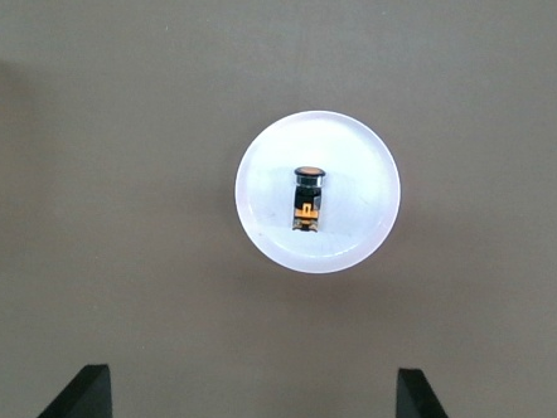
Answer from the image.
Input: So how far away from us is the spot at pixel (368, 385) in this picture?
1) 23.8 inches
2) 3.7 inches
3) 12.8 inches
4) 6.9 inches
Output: 1
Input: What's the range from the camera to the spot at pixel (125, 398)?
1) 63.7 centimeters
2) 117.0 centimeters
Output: 1
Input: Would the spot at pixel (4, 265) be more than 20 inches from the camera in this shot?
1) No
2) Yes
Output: 2
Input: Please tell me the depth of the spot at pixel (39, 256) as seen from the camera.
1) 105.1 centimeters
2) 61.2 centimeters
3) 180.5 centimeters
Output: 2
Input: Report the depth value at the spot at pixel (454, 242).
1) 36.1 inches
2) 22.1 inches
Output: 2
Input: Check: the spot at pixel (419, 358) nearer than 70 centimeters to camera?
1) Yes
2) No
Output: 1
